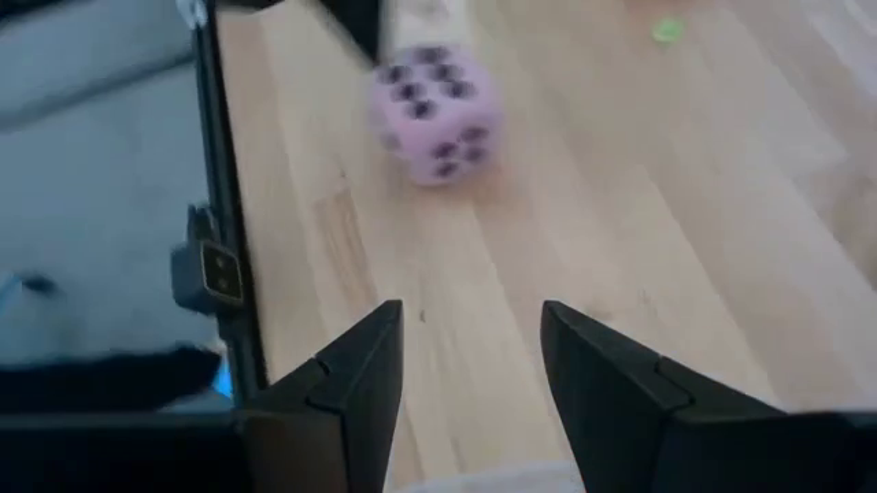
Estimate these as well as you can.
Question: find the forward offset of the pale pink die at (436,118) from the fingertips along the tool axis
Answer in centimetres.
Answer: 21.7 centimetres

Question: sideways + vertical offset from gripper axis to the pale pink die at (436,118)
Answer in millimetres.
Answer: 12 millimetres left and 29 millimetres up

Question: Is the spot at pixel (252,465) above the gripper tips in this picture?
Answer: no

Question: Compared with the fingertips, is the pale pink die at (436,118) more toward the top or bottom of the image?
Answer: top

